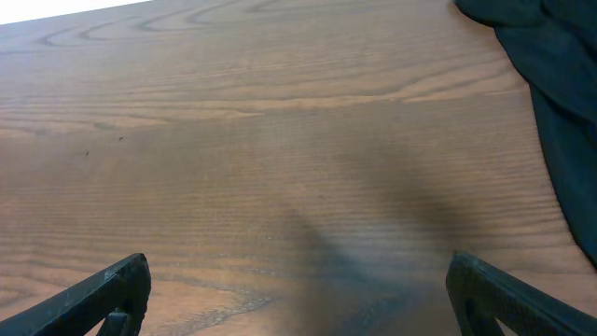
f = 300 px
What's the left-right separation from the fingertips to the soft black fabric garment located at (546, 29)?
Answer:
Roughly 0.247 metres to the right.
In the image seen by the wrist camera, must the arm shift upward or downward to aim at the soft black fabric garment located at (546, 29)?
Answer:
Up from the camera's view.
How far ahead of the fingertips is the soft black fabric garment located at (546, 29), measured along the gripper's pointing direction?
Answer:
Still 0.258 metres.
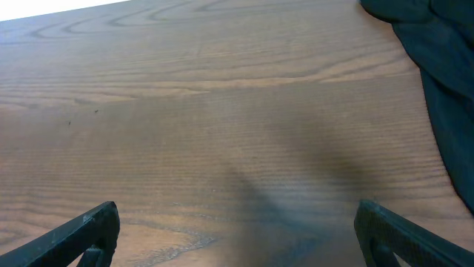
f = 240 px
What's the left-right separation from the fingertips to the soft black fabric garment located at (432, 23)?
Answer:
Roughly 0.249 metres to the right.
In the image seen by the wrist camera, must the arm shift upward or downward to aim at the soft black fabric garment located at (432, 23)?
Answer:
Up from the camera's view.
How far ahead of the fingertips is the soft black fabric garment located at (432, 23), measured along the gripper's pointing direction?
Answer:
Still 0.263 metres.
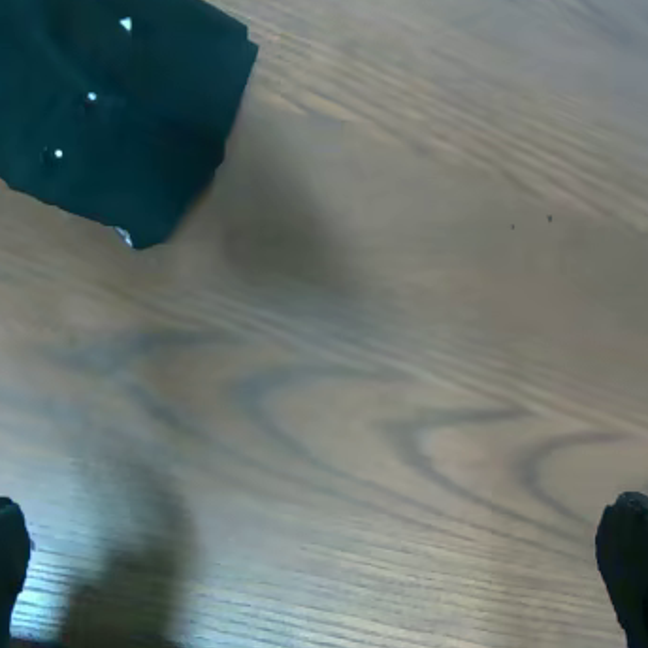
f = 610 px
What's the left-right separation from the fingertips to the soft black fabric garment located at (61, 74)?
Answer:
Roughly 0.144 metres to the left.
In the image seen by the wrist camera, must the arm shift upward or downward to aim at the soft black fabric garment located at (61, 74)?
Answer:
Up from the camera's view.
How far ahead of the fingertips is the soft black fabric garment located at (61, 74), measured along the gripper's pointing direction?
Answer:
Still 0.298 metres.
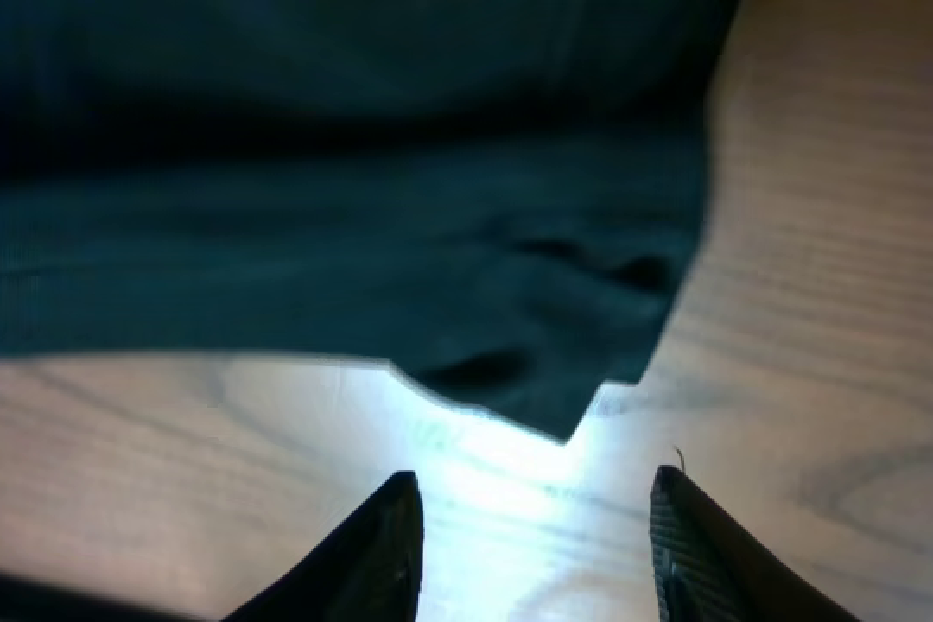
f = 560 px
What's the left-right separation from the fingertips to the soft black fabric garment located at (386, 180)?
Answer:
Roughly 0.044 metres to the left.
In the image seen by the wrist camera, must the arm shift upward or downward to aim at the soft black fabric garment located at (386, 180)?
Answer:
Up from the camera's view.
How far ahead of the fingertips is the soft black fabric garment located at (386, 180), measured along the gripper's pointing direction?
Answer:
Still 0.096 metres.
